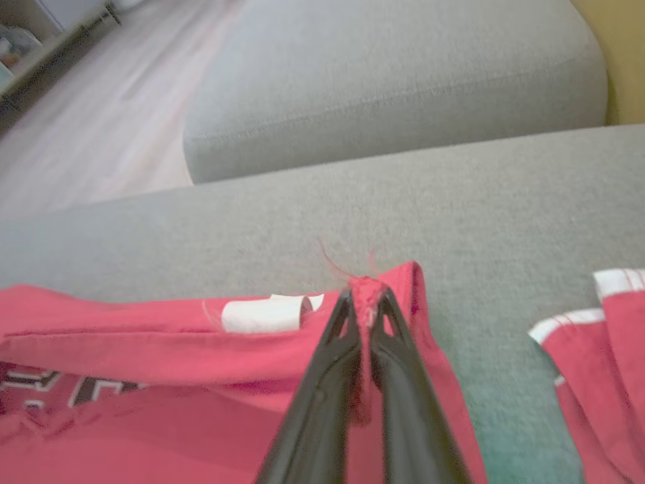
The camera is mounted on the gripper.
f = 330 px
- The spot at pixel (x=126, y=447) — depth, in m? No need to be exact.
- 0.17 metres
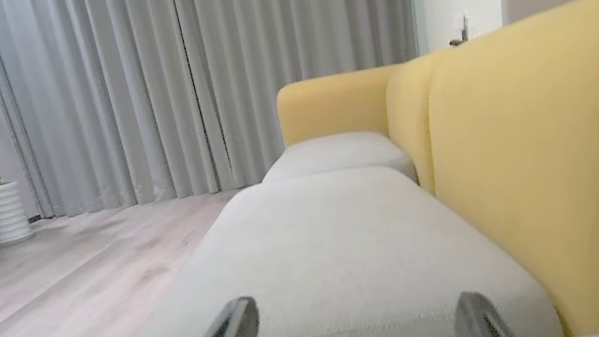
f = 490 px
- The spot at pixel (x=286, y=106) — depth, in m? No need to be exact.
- 2.93 metres
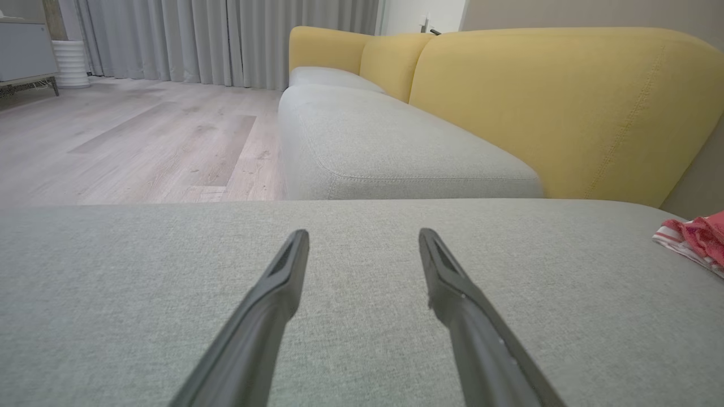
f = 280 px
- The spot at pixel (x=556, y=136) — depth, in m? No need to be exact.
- 0.66 metres
